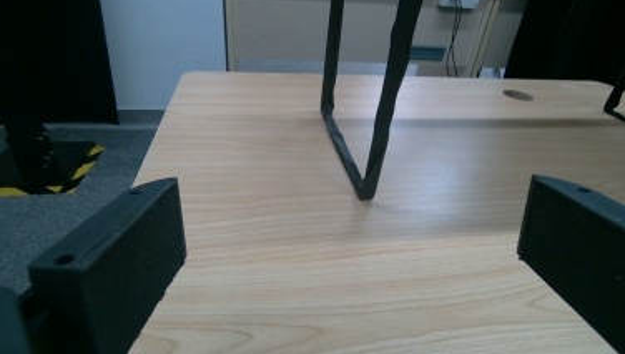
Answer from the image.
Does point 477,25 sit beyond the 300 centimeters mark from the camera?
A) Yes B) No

B) No

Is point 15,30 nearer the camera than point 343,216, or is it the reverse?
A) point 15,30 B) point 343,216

B) point 343,216

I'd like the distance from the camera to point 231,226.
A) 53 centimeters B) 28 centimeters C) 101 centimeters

B) 28 centimeters

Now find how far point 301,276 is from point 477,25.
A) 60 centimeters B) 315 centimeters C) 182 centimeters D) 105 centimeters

C) 182 centimeters

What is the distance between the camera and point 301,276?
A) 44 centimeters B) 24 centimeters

B) 24 centimeters

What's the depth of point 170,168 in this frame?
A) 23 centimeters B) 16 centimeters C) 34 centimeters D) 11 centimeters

C) 34 centimeters

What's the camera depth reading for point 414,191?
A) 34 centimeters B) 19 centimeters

A) 34 centimeters

